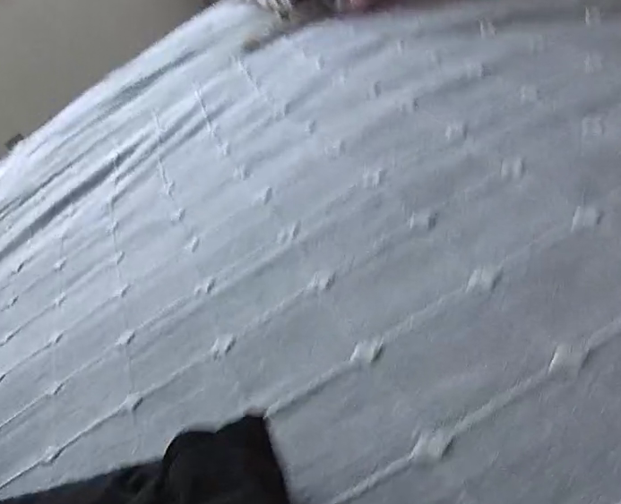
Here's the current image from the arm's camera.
proximity winner the spot at pixel (x=253, y=376) vs the spot at pixel (x=14, y=275):
the spot at pixel (x=253, y=376)
sensor-to-spot at pixel (x=128, y=385) distance:
34.7cm
the spot at pixel (x=429, y=35) to the spot at pixel (x=344, y=57) dist:
10.2cm
proximity winner the spot at pixel (x=429, y=35) vs the spot at pixel (x=596, y=316):
the spot at pixel (x=596, y=316)
the spot at pixel (x=344, y=57) camera range:
60.5cm
straight-line distance the spot at pixel (x=358, y=308) to the spot at pixel (x=14, y=275):
48.1cm
the spot at pixel (x=358, y=308) depth from viewpoint:
30.4cm
